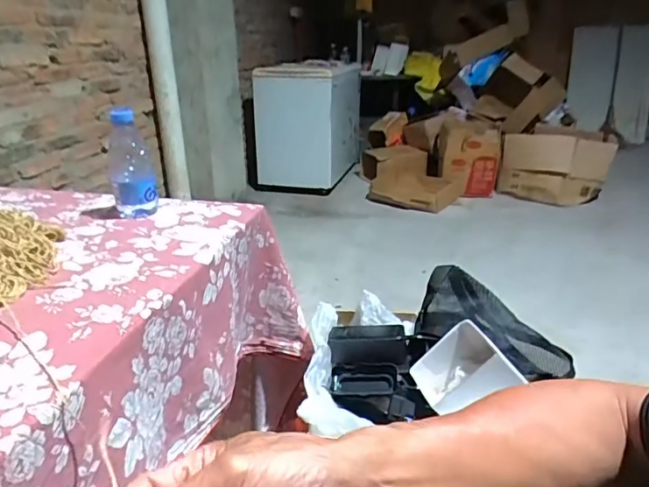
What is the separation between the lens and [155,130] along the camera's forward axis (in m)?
2.594

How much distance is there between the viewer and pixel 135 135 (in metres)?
0.770

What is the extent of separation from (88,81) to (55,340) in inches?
78.43

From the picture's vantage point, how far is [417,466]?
0.305 meters

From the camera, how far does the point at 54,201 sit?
2.813 ft

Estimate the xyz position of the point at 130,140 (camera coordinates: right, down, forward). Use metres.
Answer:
(-0.301, -0.160, 0.776)

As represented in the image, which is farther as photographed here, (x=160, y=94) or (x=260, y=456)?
(x=160, y=94)

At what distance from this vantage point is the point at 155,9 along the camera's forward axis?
2.594m

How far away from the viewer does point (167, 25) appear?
2.602 metres

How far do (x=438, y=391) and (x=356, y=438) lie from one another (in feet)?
1.548

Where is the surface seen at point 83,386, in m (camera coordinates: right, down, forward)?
(-0.206, 0.123, 0.426)

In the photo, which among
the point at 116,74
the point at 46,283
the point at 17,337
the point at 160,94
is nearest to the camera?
the point at 17,337

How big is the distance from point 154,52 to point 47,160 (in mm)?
1029

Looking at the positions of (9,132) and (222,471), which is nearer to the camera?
(222,471)

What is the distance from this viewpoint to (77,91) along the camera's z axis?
2.074 metres

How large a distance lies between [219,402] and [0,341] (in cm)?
29.5

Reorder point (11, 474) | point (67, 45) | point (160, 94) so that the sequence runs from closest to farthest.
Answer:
point (11, 474), point (67, 45), point (160, 94)

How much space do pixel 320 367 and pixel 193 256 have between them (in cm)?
26.6

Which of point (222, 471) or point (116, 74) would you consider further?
point (116, 74)

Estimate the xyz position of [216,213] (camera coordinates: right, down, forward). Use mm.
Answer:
(-172, -48, 794)

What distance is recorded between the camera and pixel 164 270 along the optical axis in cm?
60.7

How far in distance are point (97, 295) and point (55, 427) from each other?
7.13 inches

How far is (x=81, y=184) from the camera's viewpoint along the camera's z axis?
81.27 inches
